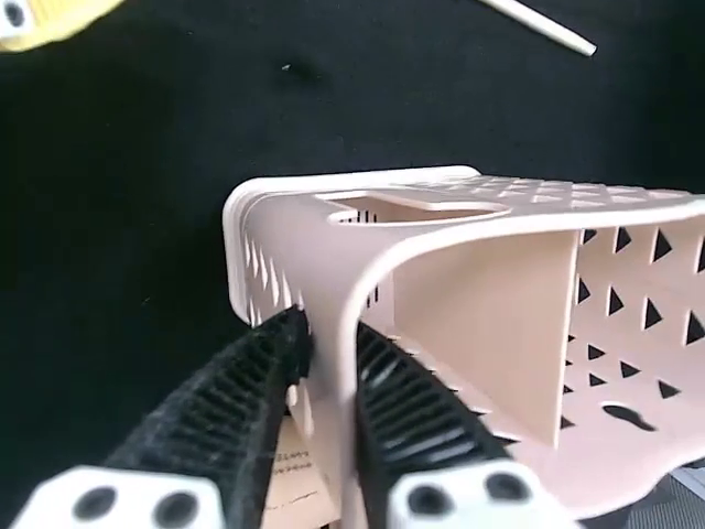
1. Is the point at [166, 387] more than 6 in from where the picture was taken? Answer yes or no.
Yes.
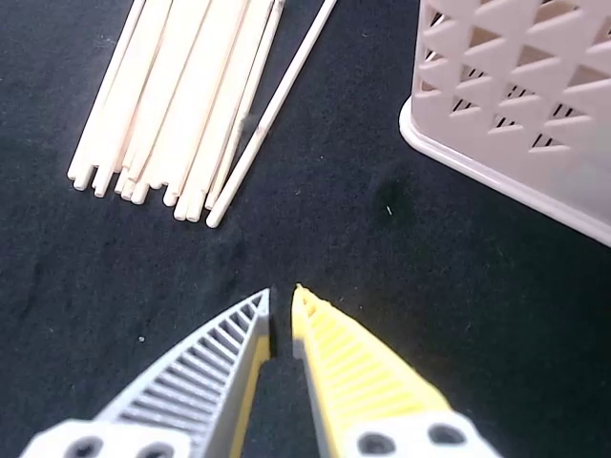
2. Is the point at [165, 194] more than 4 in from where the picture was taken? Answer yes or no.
Yes.
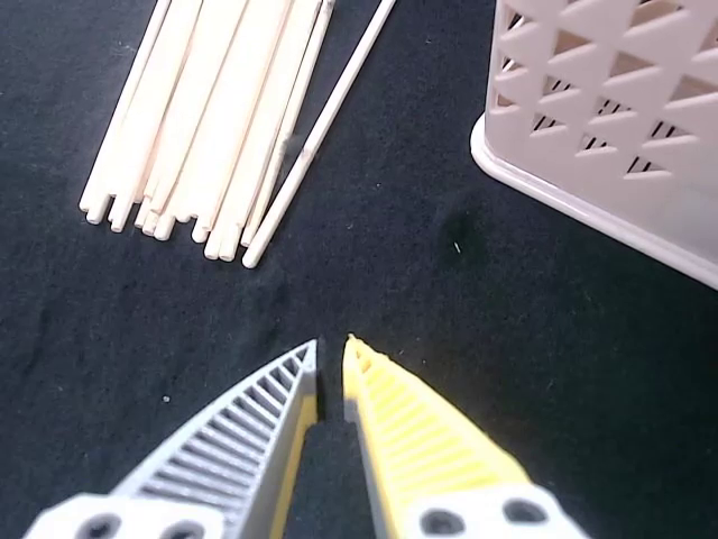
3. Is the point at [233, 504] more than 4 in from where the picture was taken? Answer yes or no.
No.
